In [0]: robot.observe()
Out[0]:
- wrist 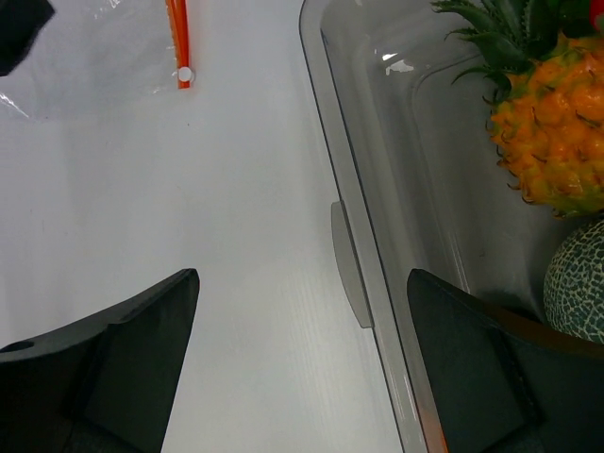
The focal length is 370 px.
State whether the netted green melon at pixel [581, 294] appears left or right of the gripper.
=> right
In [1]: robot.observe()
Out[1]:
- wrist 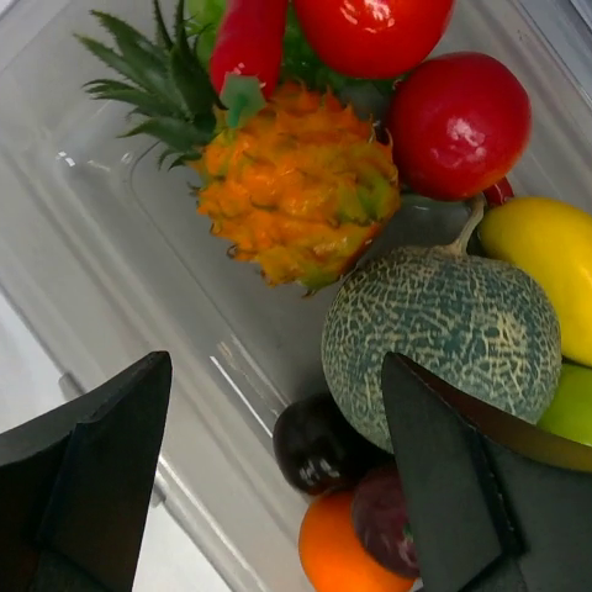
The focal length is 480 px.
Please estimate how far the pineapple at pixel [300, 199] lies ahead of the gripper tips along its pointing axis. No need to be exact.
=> 10 cm
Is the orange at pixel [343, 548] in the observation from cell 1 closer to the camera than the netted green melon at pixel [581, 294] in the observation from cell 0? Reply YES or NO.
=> NO
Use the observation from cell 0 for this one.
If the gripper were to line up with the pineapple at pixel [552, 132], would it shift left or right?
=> right
